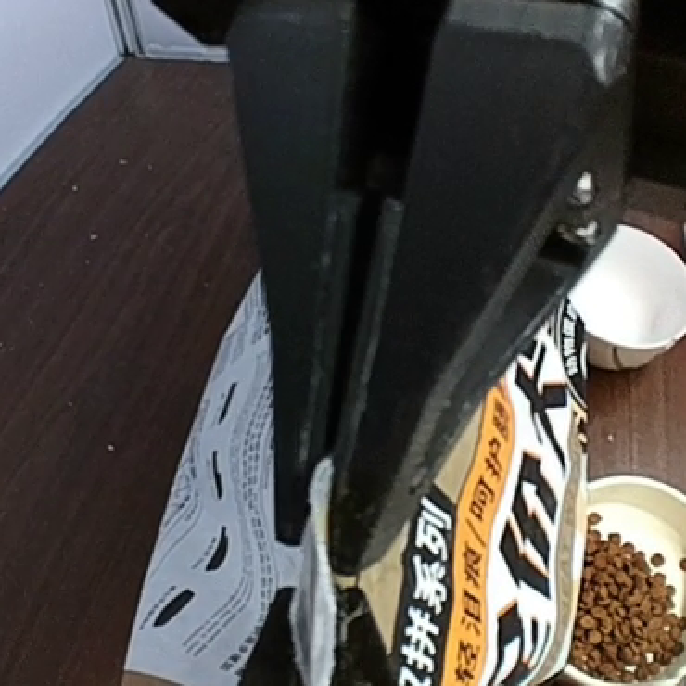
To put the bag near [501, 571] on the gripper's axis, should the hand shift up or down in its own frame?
Move down.
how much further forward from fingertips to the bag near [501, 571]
The bag near [501, 571] is 4.3 centimetres ahead.
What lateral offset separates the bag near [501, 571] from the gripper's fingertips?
Close to 4.8 centimetres right.
